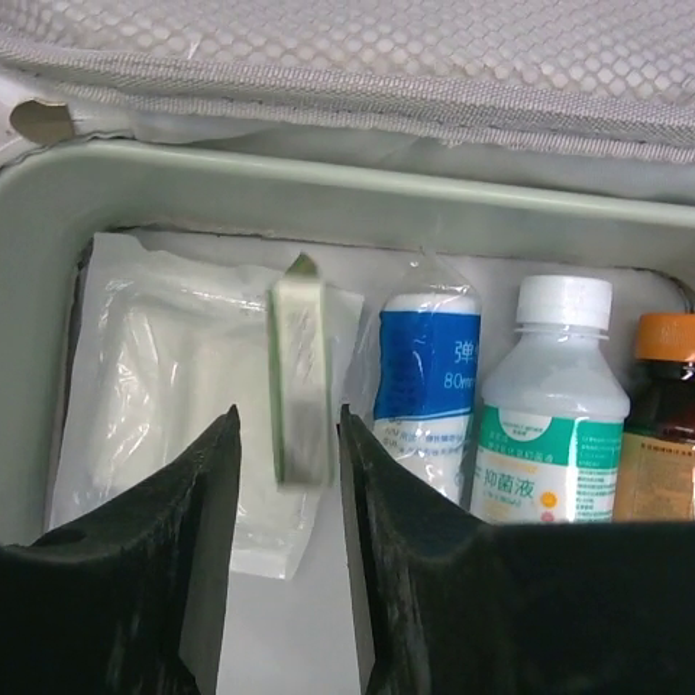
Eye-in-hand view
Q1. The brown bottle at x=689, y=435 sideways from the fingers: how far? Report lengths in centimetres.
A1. 12.3 cm to the right

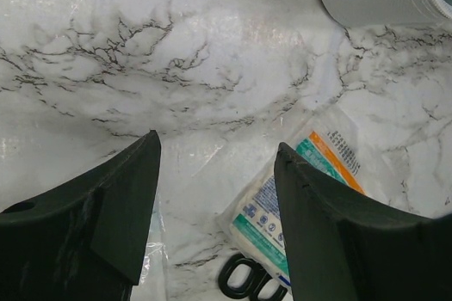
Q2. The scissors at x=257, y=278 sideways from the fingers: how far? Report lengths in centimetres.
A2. 3.0 cm to the right

